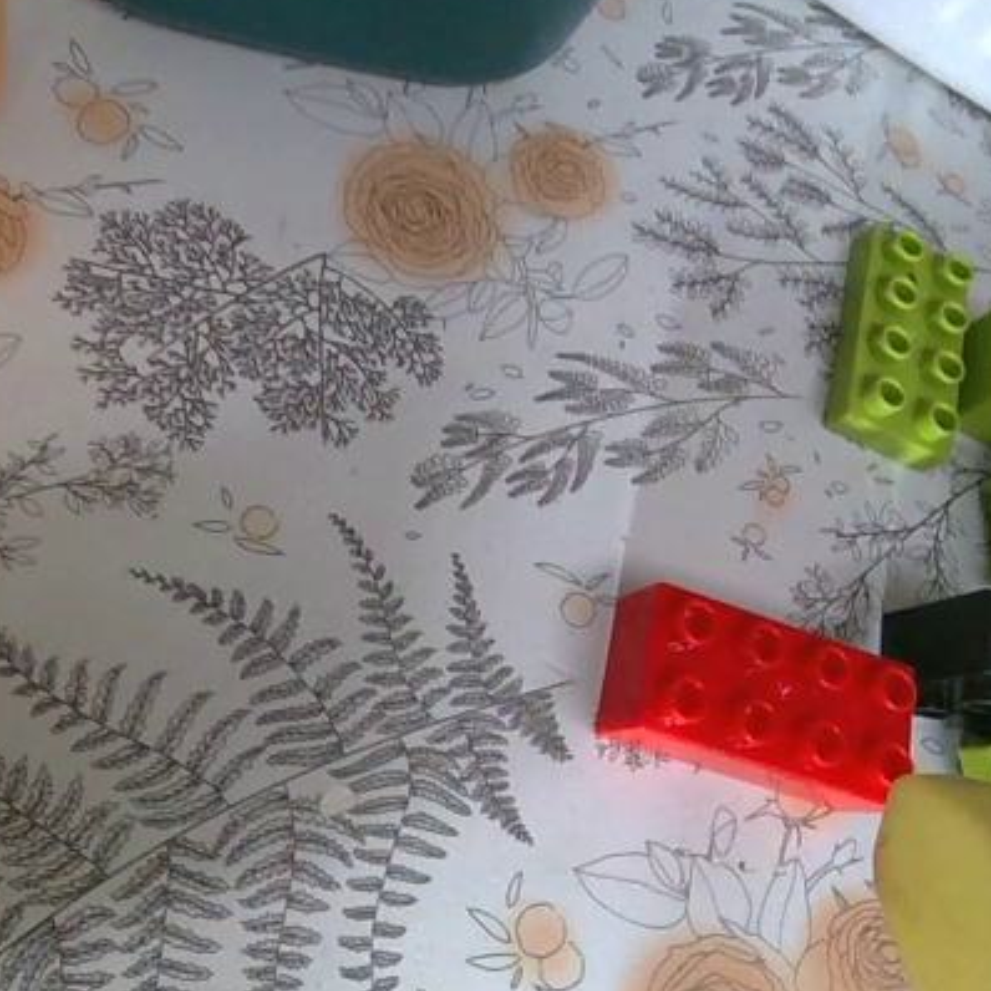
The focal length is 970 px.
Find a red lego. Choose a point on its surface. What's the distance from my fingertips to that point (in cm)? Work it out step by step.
Where the fingertips would meet: pixel (393, 837), depth ~ 9.4 cm
Red lego: pixel (718, 685), depth ~ 19.6 cm
Forward = object depth - fingertip depth = 19.6 - 9.4 = 10.2 cm
Right of the fingertips ~ 6.8 cm
Down from the fingertips ~ 0.7 cm
Straight-line distance = sqrt(forward**2 + right**2 + down**2) = sqrt(10.2**2 + 6.8**2 + 0.7**2) = 12.3 cm
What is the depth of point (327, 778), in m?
0.191
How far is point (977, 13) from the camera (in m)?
0.271
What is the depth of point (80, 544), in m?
0.193
